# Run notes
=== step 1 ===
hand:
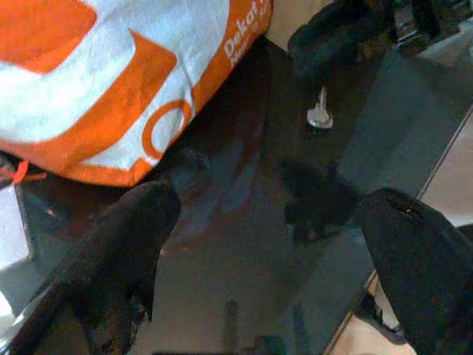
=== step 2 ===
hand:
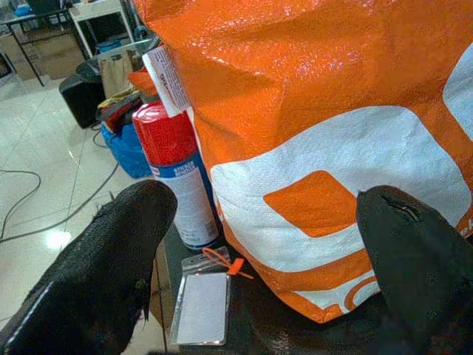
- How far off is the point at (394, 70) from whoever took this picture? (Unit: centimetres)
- approximately 16.9 centimetres
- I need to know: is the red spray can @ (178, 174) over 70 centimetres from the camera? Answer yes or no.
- no
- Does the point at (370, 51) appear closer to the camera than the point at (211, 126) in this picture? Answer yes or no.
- yes
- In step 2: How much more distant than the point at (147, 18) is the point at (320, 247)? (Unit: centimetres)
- approximately 4.2 centimetres
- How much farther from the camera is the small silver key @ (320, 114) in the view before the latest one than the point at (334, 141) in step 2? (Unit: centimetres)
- 10.0 centimetres
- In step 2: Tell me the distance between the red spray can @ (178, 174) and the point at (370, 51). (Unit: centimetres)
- approximately 22.8 centimetres
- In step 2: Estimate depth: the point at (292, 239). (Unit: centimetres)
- approximately 25.0 centimetres
